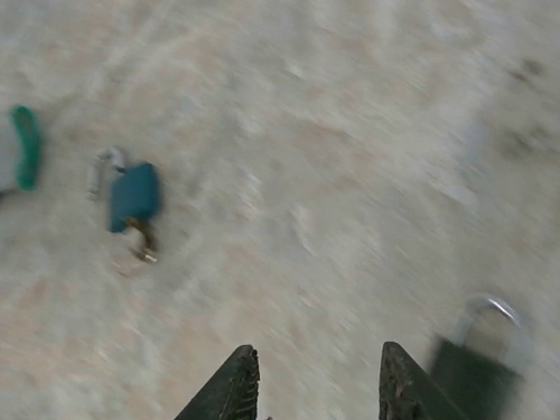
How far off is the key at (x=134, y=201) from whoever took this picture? Estimated at 27 centimetres.
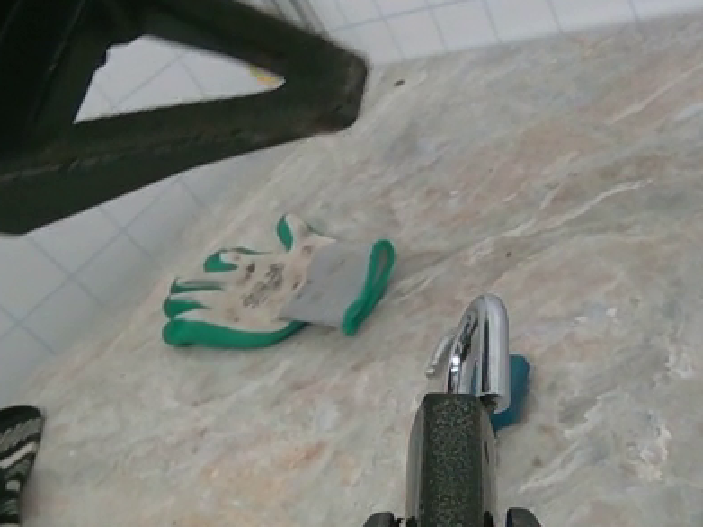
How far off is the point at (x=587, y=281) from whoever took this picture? Estimated at 36 centimetres.
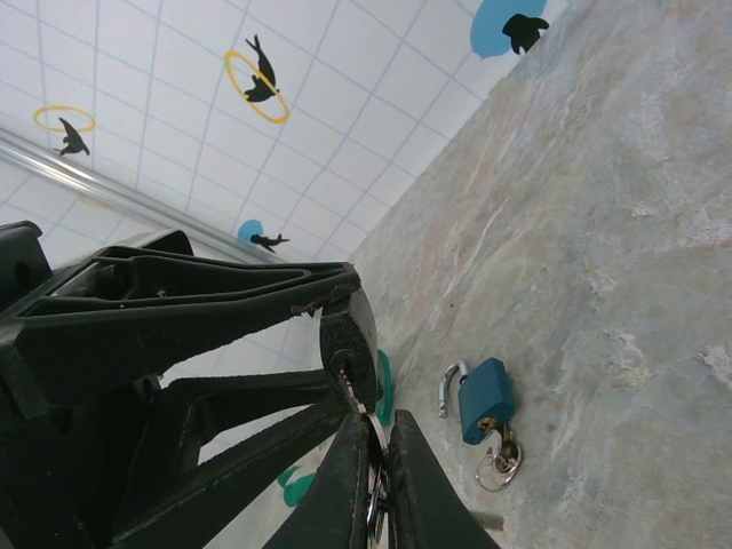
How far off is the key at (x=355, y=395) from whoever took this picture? Estimated at 12 centimetres.
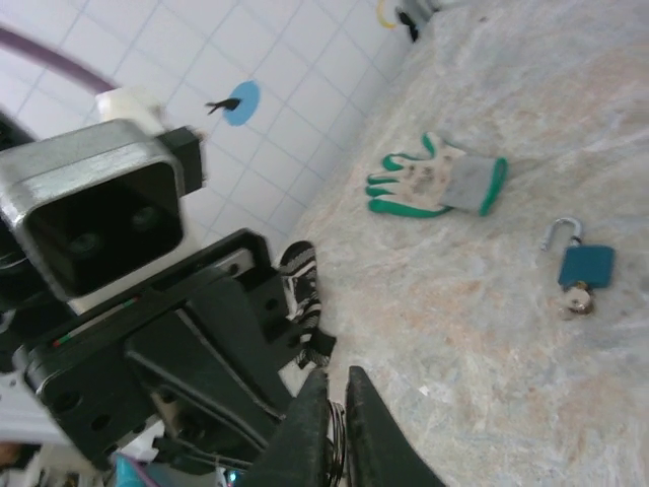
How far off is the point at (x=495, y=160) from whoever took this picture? Estimated at 44 centimetres.
